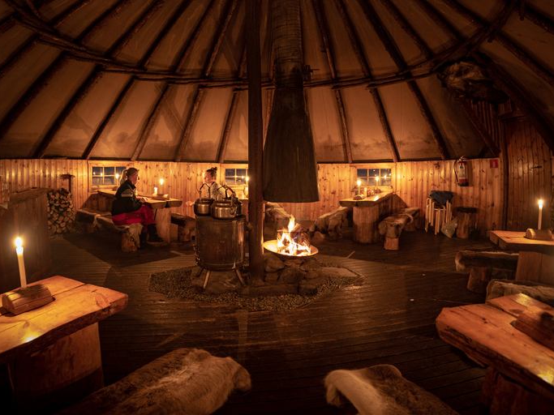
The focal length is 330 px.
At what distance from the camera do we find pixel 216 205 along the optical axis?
15.3 feet

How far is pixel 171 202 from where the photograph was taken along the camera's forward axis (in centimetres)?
761

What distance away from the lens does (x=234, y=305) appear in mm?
4548

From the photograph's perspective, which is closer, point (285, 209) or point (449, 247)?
point (449, 247)

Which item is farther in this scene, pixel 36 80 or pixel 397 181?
pixel 397 181

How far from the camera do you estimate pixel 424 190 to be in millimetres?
10247

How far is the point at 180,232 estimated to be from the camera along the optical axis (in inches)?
326

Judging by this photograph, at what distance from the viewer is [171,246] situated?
774 cm

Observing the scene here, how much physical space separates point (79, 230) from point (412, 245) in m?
8.82

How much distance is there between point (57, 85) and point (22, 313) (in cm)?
695

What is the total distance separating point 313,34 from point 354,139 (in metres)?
3.69

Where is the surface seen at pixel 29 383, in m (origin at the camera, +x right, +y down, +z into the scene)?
(-1.71, 1.22, 2.25)

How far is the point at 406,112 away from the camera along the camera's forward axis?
9354mm

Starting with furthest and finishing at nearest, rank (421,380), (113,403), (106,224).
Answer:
(106,224) > (421,380) > (113,403)

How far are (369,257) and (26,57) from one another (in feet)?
26.0

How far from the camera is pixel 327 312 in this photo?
174 inches

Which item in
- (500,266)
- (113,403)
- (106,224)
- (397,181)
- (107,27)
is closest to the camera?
(113,403)

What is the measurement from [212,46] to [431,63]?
5.15 m

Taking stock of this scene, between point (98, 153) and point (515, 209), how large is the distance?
37.1 feet

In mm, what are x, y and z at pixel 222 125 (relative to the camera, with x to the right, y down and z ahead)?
(-1732, -2616, 10574)

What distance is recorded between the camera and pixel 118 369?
302cm

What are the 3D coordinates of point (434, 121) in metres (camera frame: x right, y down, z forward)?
(4.22, -2.30, 9.18)

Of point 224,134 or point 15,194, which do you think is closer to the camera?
point 15,194
